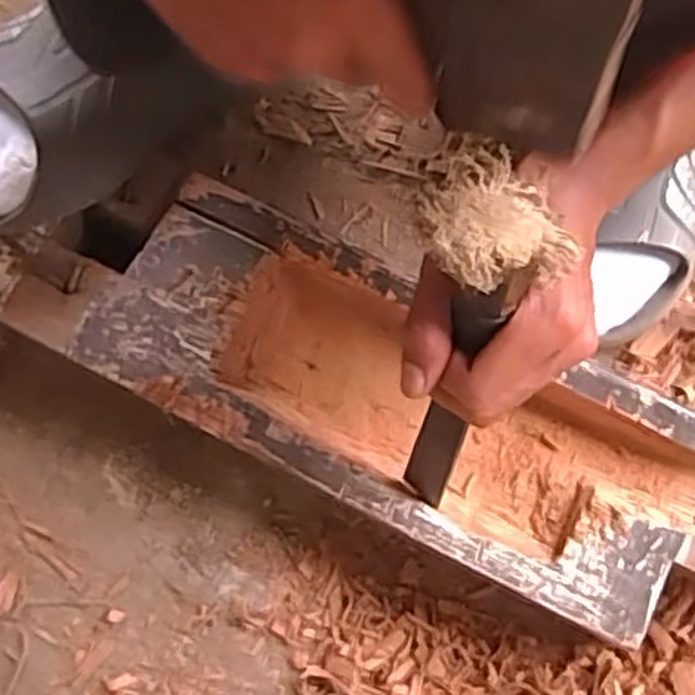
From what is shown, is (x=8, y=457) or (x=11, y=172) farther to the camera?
(x=8, y=457)

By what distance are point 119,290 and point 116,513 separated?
0.14 m

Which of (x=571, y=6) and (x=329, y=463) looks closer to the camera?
(x=571, y=6)

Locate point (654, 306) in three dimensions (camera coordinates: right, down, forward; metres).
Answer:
(0.197, -0.026, 0.516)

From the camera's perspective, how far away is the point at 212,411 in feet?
1.58

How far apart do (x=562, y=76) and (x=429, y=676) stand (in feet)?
1.18

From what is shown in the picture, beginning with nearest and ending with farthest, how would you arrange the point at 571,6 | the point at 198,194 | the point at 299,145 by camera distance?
1. the point at 571,6
2. the point at 198,194
3. the point at 299,145

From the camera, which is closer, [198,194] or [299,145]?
[198,194]

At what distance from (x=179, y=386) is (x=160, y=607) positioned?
134 mm

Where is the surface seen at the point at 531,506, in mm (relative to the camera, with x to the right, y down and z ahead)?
(107, 91, 476)

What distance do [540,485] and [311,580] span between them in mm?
149

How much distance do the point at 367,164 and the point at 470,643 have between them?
0.32 m

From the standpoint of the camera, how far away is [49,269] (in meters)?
0.51

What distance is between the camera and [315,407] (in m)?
0.51

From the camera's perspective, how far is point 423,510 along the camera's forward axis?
456 mm

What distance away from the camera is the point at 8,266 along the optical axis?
0.51 m

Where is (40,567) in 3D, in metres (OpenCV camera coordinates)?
(-0.181, 0.130, 0.523)

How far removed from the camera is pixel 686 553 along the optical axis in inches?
17.33

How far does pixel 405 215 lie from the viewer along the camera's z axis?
560 millimetres

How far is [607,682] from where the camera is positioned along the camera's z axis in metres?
0.47

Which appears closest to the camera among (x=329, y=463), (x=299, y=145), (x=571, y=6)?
(x=571, y=6)

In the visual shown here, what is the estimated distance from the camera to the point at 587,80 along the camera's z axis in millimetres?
250

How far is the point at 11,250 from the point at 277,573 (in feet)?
0.82
